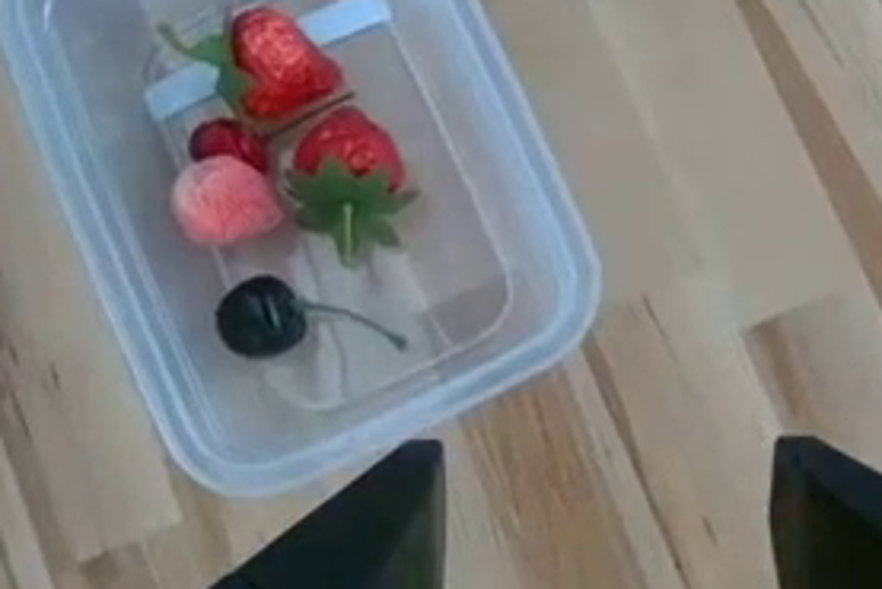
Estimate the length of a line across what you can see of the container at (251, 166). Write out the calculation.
True span ≈ 12.5 cm
Edge pixels: (81, 245), (501, 52)
Span in the image = √((501 - 81)² + (245 - 52)²) = 462 px
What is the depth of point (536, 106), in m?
0.334
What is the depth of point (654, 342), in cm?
32.2
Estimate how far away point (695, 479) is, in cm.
31.5
